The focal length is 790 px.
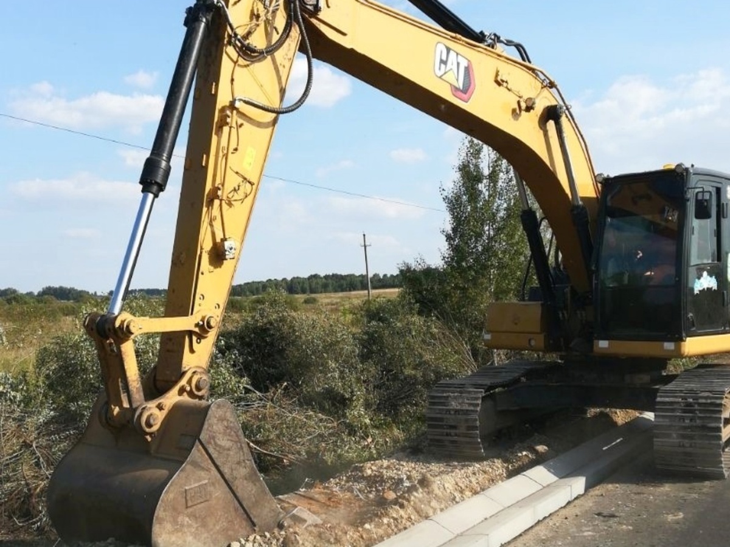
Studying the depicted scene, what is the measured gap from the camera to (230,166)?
5121 mm

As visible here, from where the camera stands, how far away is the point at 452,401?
7.86m

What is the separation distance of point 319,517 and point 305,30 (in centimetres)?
343

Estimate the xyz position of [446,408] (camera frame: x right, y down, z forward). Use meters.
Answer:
(0.80, 1.33, 7.79)

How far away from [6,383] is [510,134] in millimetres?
5732

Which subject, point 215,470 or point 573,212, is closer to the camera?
point 215,470

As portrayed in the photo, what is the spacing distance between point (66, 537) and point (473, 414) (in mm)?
4018

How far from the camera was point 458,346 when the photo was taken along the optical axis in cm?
1316

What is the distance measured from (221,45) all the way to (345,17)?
119cm

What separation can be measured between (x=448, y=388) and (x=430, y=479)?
1.95m

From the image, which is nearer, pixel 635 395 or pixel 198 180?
pixel 198 180

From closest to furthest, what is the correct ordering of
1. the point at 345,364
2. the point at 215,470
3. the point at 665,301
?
the point at 215,470 → the point at 665,301 → the point at 345,364

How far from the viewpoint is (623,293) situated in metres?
7.89

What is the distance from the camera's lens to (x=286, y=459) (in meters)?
8.48

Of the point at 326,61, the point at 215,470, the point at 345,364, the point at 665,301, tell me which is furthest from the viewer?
the point at 345,364

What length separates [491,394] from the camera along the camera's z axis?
8211 millimetres

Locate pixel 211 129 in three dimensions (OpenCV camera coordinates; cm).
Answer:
(-98, -92, 503)

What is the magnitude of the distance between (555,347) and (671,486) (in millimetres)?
1974

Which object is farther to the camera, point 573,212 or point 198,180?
point 573,212

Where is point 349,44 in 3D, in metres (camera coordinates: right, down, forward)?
(-0.12, -1.71, 5.88)

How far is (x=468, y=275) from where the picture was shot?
47.6ft

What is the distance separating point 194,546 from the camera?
441cm

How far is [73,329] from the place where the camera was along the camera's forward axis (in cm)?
989
